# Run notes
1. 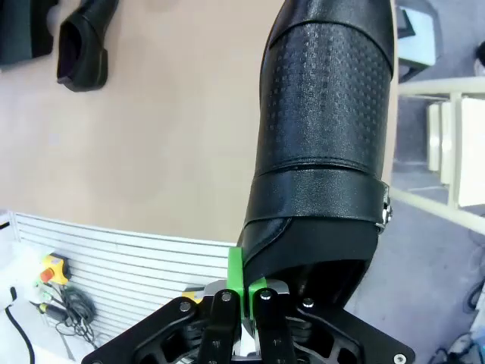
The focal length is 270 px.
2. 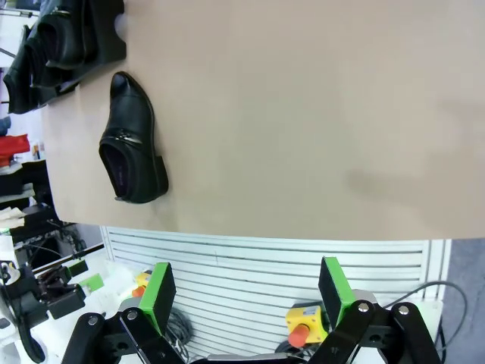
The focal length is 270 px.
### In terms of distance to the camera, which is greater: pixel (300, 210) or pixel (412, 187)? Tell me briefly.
Comparing pixel (412, 187) and pixel (300, 210), the more distant object is pixel (300, 210).

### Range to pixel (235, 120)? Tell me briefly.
Pixel (235, 120) lies at roughly 16.5 inches from the camera.

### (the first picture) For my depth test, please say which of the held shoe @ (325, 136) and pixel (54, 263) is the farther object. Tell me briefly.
Between the held shoe @ (325, 136) and pixel (54, 263), the one lying at greater depth is pixel (54, 263).

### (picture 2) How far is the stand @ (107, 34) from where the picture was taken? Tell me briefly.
The stand @ (107, 34) sits 17.8 inches from the camera.

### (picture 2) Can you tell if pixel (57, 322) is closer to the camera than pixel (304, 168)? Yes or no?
No

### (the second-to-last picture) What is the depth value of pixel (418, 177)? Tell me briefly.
From where the picture was taken, pixel (418, 177) is about 48.9 inches away.

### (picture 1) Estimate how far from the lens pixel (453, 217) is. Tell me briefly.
Along the camera's viewing axis, pixel (453, 217) is 25.2 inches out.

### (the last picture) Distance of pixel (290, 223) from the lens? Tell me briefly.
Pixel (290, 223) is at a depth of 16.2 inches.

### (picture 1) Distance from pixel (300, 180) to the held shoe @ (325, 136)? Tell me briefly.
The distance of the held shoe @ (325, 136) from pixel (300, 180) is about 0.9 inches.

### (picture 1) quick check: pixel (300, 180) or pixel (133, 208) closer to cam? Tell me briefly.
Measured from the camera, the closer of pixel (300, 180) and pixel (133, 208) is pixel (300, 180).

